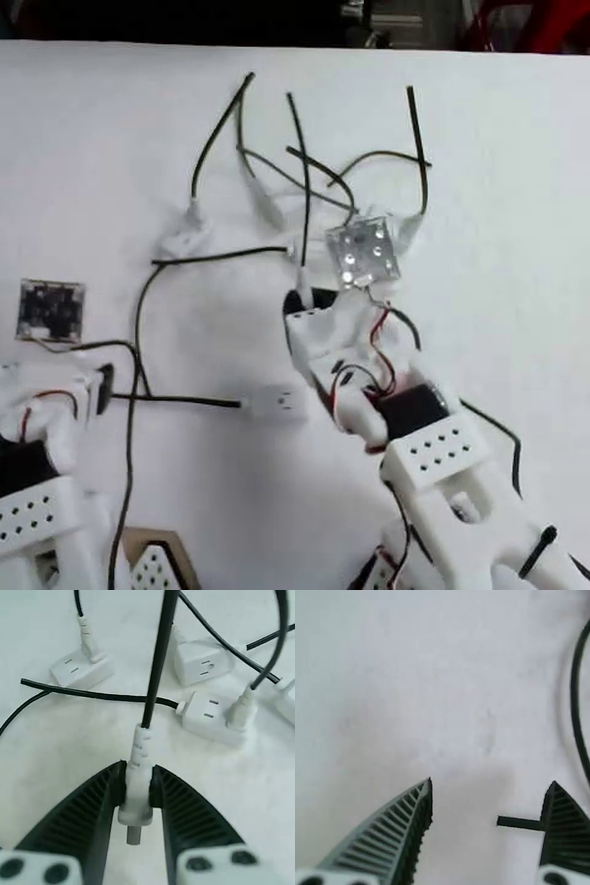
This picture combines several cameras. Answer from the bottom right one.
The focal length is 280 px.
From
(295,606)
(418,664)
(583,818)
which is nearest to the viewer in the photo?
(583,818)

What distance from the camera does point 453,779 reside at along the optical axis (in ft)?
0.481

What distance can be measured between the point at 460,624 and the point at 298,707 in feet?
0.365

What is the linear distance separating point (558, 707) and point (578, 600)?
58 millimetres

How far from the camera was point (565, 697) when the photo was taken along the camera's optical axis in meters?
0.140

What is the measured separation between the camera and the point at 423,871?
14.3 centimetres

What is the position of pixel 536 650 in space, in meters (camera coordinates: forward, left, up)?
(0.146, -0.049, 0.046)

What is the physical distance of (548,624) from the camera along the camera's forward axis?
146mm

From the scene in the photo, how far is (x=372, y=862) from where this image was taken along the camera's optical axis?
0.084 meters

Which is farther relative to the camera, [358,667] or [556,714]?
[358,667]

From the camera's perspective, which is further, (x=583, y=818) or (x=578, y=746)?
(x=578, y=746)

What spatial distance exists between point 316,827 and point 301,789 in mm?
24

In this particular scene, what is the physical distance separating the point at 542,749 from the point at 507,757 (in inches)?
0.67

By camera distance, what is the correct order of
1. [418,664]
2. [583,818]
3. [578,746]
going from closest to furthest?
1. [583,818]
2. [578,746]
3. [418,664]

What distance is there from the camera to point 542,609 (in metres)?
0.148

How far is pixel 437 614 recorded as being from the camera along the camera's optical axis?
162mm

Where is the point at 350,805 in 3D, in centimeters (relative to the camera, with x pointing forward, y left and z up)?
(15.8, 5.2, -3.8)

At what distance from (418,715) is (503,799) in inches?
2.51

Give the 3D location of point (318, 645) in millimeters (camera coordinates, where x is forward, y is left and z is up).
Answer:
(178, 79, 59)

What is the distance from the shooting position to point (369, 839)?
0.092 metres

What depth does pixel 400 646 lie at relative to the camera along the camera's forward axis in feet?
0.540

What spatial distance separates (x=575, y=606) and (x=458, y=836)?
0.434 feet

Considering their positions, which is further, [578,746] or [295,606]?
[295,606]
